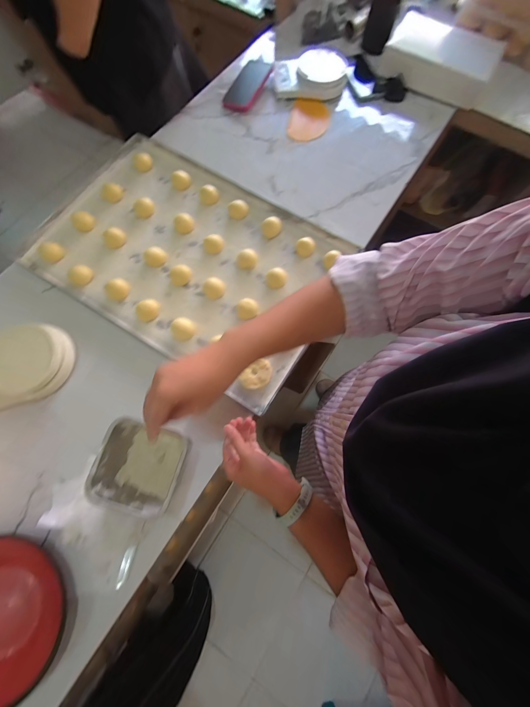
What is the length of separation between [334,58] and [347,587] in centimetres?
112.1

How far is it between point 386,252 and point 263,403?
1.004 feet

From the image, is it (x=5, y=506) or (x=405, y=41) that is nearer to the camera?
(x=5, y=506)

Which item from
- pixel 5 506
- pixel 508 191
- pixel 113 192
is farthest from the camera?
pixel 508 191

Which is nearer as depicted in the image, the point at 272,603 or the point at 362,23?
the point at 362,23

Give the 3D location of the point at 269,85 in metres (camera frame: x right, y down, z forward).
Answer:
(0.013, -0.719, 0.679)

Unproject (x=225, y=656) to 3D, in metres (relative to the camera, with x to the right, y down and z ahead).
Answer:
(-0.156, 1.184, 0.990)

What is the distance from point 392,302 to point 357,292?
0.04 meters

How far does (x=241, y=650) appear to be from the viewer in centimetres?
102.3

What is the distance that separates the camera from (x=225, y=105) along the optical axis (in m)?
0.67

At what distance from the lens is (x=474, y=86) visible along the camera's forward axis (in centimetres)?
64.1

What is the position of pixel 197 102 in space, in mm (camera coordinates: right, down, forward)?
(-179, -666, 673)

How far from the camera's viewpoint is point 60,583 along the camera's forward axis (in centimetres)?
38.1

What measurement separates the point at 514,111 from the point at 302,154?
0.62 m

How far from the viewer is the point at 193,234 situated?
56.0 cm

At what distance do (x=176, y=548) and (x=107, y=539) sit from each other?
45.2cm

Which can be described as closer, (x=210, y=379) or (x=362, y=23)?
(x=210, y=379)

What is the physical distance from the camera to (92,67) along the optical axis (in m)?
0.54

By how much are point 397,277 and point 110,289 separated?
0.51 metres

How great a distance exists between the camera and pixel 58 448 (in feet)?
1.45

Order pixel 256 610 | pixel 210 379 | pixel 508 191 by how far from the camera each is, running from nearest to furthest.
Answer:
pixel 210 379 → pixel 508 191 → pixel 256 610

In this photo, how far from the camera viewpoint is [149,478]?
16.08 inches

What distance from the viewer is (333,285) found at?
0.30m
